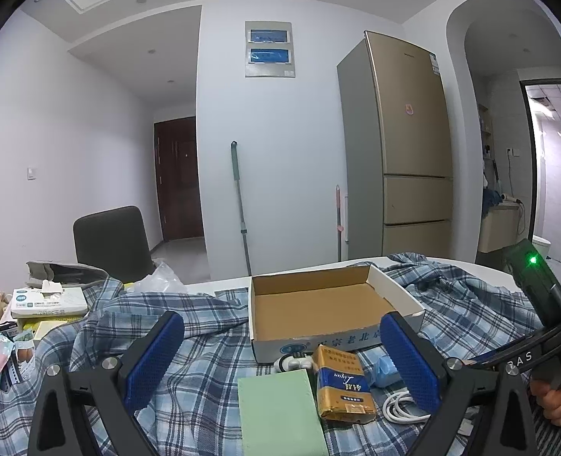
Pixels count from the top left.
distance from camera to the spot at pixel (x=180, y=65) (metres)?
2.161 m.
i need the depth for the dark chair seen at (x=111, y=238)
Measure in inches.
32.6 in.
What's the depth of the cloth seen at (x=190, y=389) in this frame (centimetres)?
19.4 cm.
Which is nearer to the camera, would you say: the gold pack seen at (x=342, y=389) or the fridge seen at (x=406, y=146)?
The gold pack.
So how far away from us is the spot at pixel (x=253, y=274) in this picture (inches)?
60.9 in.
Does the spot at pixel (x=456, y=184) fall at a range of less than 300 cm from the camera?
Yes.
